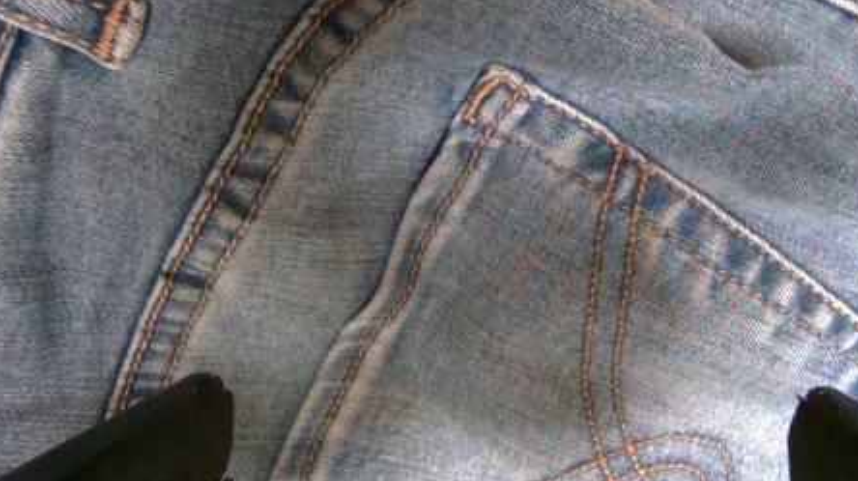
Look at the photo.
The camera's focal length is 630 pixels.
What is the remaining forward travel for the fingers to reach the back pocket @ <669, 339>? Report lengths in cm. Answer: 3.5
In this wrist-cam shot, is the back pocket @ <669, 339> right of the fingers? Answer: Yes
